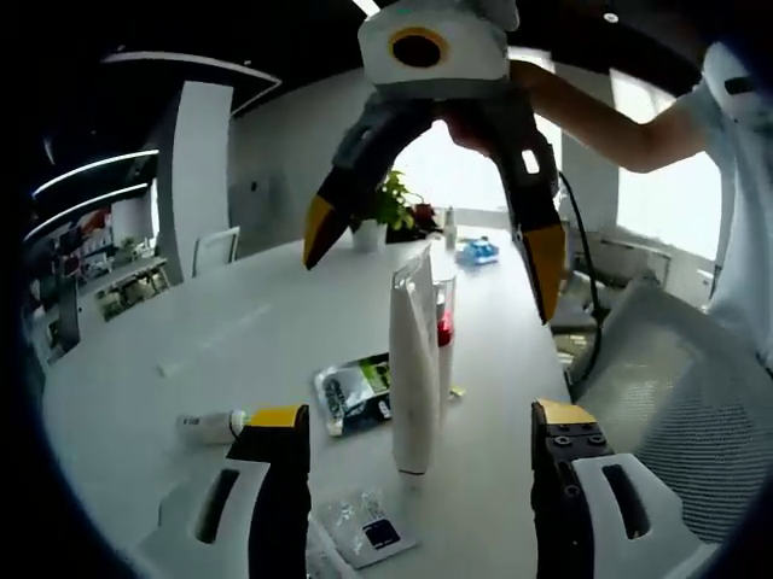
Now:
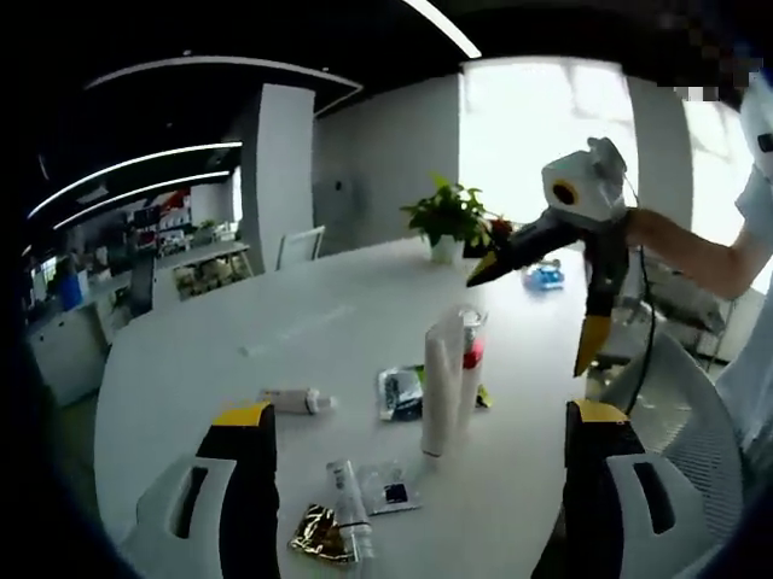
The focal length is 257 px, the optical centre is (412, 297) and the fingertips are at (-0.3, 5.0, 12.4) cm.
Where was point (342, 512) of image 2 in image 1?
[321, 578]
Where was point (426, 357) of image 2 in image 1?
[393, 328]
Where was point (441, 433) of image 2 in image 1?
[424, 440]
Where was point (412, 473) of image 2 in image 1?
[392, 502]
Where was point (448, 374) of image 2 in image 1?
[426, 349]
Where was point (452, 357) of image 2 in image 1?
[428, 322]
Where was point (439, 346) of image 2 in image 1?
[412, 305]
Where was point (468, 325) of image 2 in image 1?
[435, 283]
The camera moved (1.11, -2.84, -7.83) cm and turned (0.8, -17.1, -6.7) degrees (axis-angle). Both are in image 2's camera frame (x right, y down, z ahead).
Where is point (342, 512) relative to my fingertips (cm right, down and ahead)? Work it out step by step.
In image 1: (321, 578)
Lens distortion: too large to triangulate
Depth by eye: about 16.4 cm
Right of the camera: about -6.4 cm
Down from the camera: about 19.5 cm
From the fingertips = (right, down, depth) - fingertips = (-6.4, 19.5, 16.4) - (-0.3, 5.0, 12.4) = (-6.1, 14.5, 4.0) cm
Is that point where the fingertips would close? no
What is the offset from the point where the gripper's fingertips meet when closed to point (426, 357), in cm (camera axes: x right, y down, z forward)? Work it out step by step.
In image 1: (393, 328)
Lens distortion: small
Without the rotation = (393, 328) rotated by (-0.8, 17.1, 6.7) degrees = (467, 334)
Parallax in x = 467 - 426 = 41 px
Pixels from centre = 467 - 412 = 55 px
Depth = (focal length * move right - pixels from centre * move ahead) / parallax = (257 * 1.11 - 55 * (-7.83)) / 41 = (285.27 - (-430.65)) / 41 = 715.92 / 41 = 17.5 cm
Right of the camera = (x - centre x) * depth / focal length = (426 - 412) * 17.5 / 257 = 1.0 cm
Down from the camera = (y - centre y) * depth / focal length = (357 - 297) * 17.5 / 257 = 4.1 cm
From the fingertips = (right, down, depth) - fingertips = (1.0, 4.1, 17.5) - (-0.3, 5.0, 12.4) = (1.3, -0.9, 5.1) cm
Is that point where the fingertips would close? no
